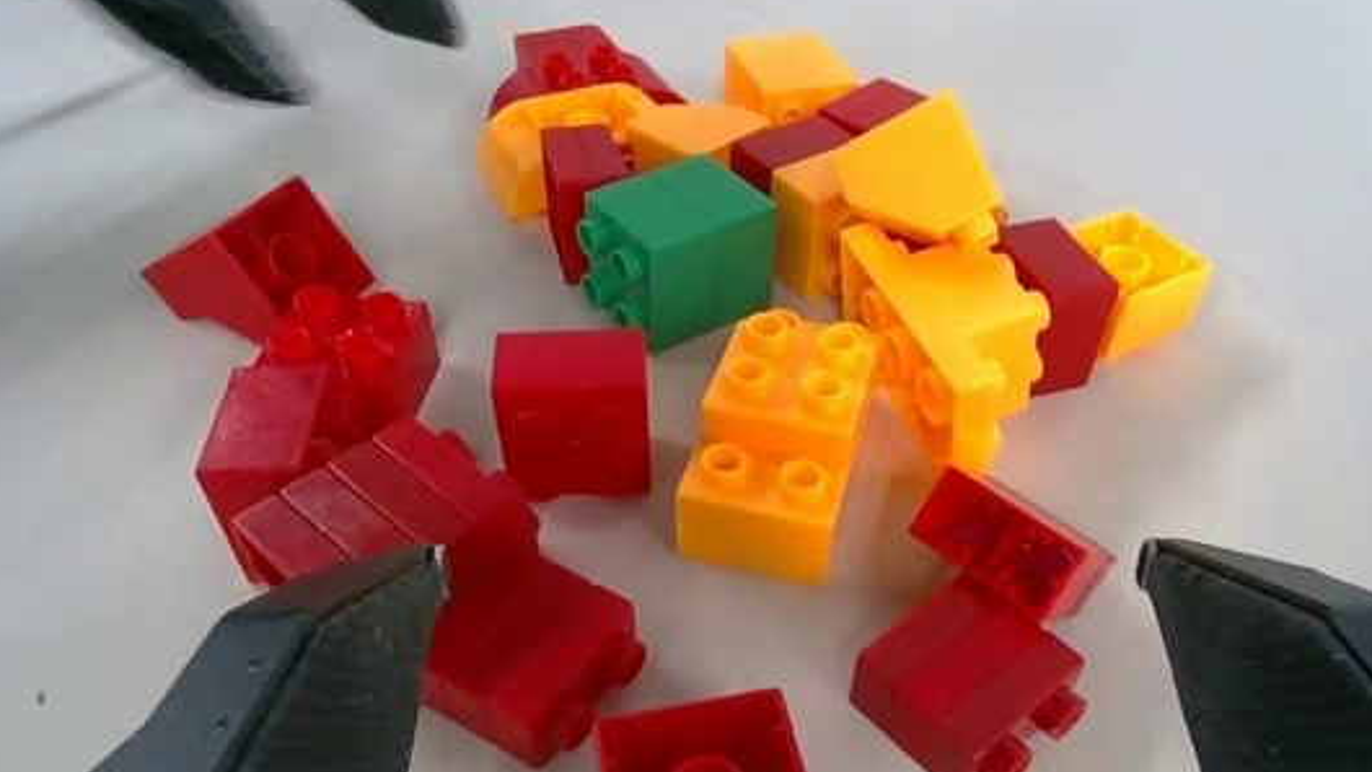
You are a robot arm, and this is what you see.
Grasp planning: width of the green block located at (676, 239)?
A: 3 cm
B: 5 cm
B: 5 cm
